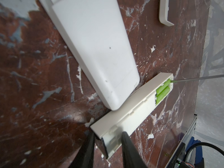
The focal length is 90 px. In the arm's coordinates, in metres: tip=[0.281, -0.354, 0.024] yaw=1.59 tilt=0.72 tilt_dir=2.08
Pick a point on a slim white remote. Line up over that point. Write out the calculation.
Slim white remote: pixel (126, 116)
Spot straight below the gripper: (107, 138)
Offset right in the image ≈ 0.019 m
Offset up in the image ≈ 0.019 m
Image right, in the arm's axes = (cos(yaw), sin(yaw)) = (cos(1.59), sin(1.59)) = (-0.019, 1.000)
Image up, in the arm's axes = (-sin(yaw), cos(yaw)) = (-1.000, -0.019)
Move = offset right × image right + offset up × image up = 0.019 × (-0.019, 1.000) + 0.019 × (-1.000, -0.019) = (-0.019, 0.019) m
New position = tip + move = (0.281, -0.354) + (-0.019, 0.019) = (0.262, -0.335) m
Length of the move = √((-0.019)² + 0.019²) = 0.027 m
Lined up before moving (within 0.02 m)? 0.027 ≥ 0.02, so no
